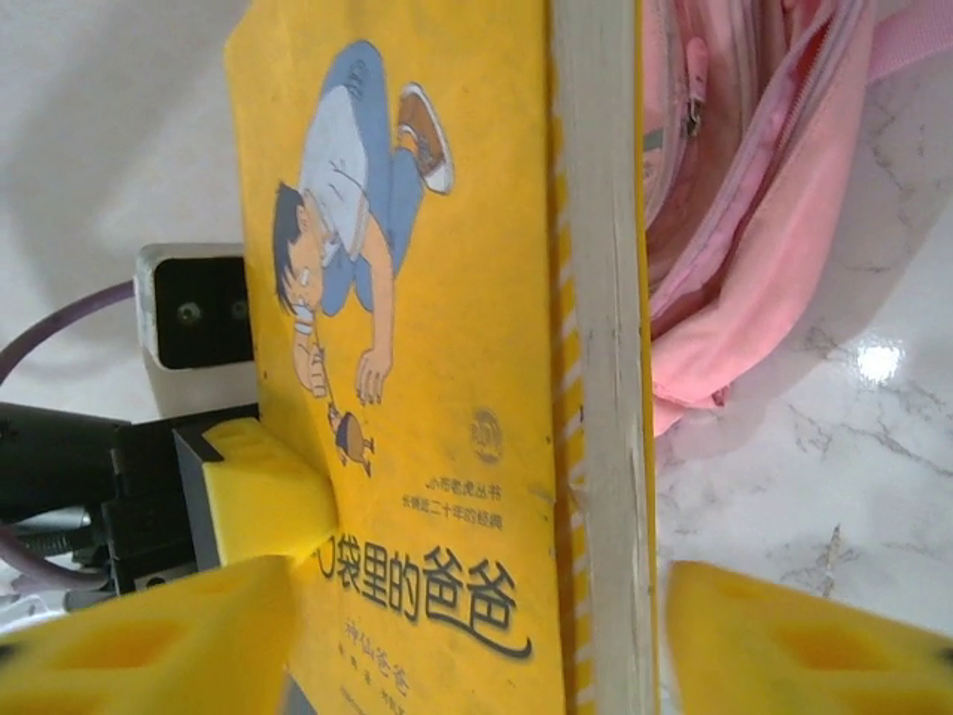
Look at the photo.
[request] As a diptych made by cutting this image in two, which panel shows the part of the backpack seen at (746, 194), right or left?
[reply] Right
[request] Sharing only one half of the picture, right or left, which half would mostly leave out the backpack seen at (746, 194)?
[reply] Left
